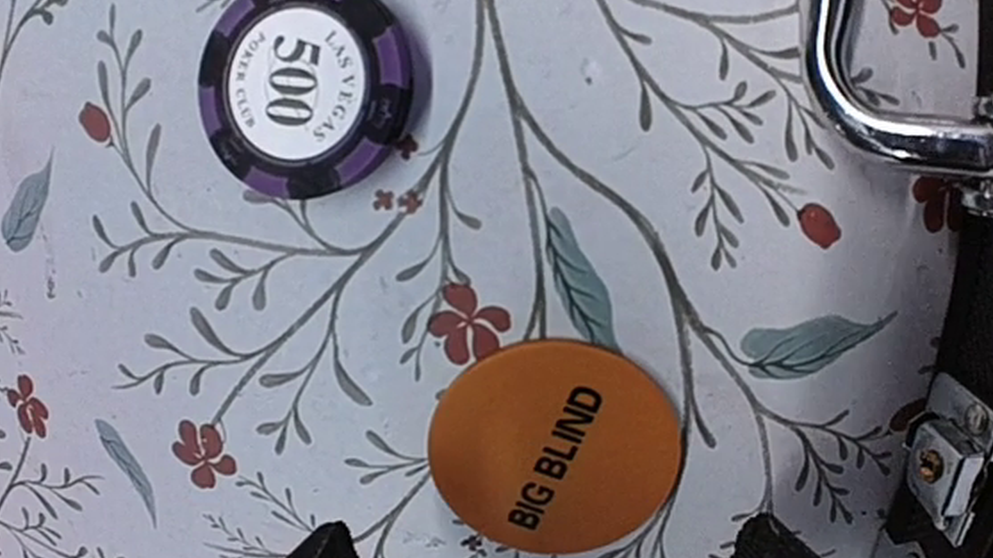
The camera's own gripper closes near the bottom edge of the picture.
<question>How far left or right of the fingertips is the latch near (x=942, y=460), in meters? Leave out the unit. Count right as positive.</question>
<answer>+0.068</answer>
